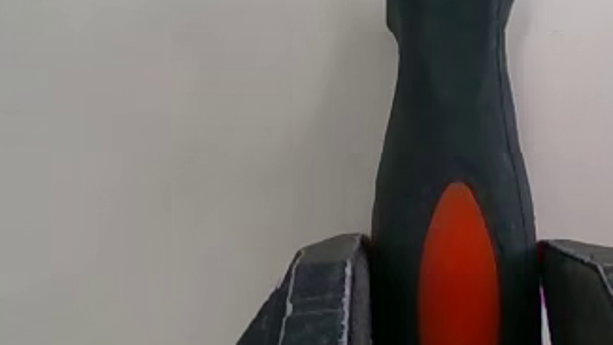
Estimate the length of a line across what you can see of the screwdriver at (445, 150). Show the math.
Physical size ≈ 1.9 cm
Edge pixels: (384, 152), (520, 148)
Apparent size = √((520 - 384)² + (152 - 148)²) = 136 px
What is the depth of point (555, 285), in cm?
9.4
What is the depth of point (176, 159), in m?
0.11
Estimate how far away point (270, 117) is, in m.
0.11
